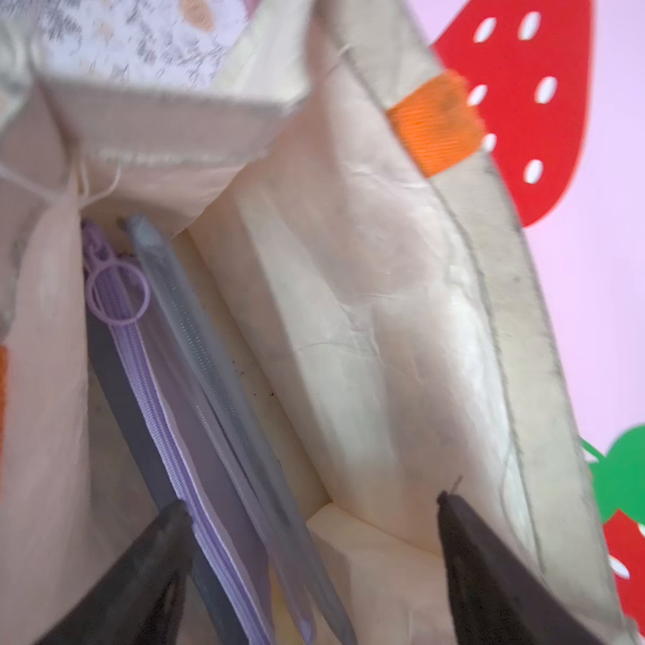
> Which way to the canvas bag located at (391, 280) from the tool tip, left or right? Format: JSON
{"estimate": "right"}
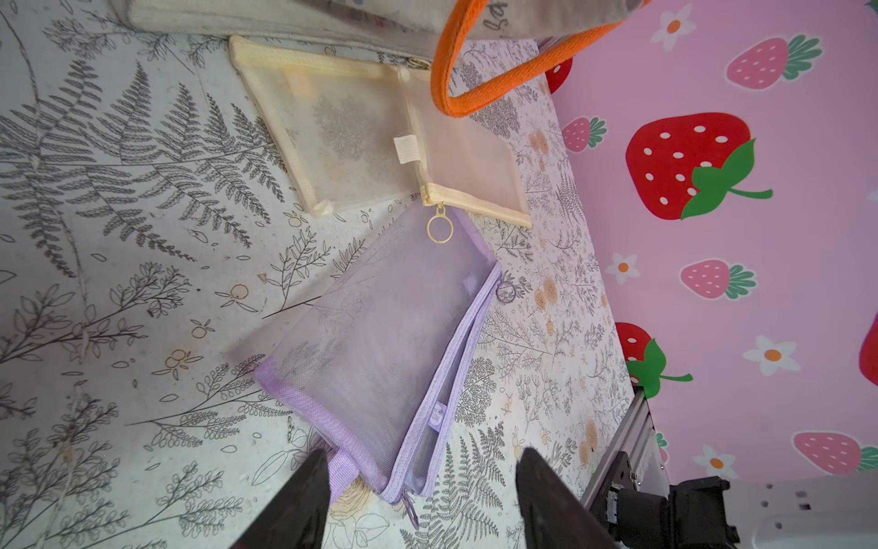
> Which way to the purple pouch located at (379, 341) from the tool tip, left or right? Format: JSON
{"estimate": "left"}
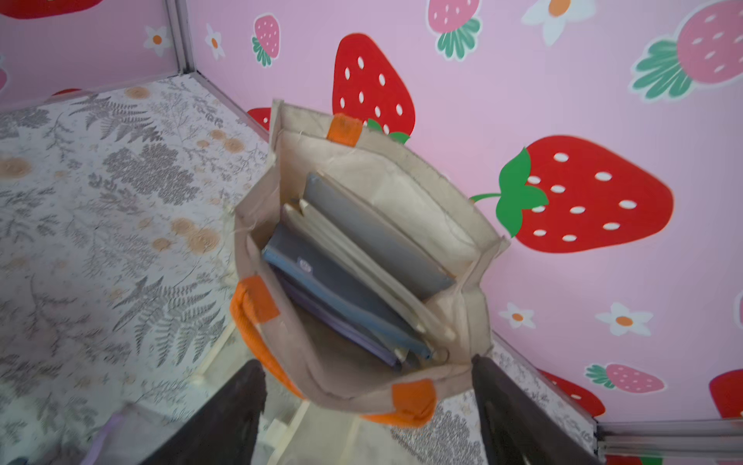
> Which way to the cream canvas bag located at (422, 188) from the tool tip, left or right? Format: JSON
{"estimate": "right"}
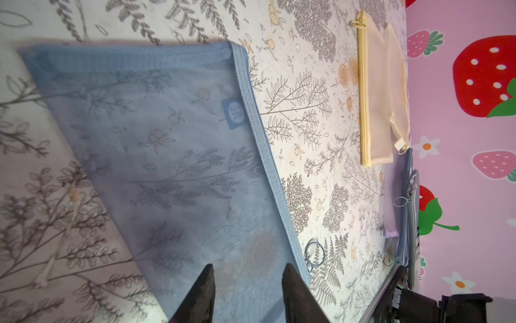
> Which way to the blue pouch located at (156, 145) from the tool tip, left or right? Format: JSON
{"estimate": "left"}
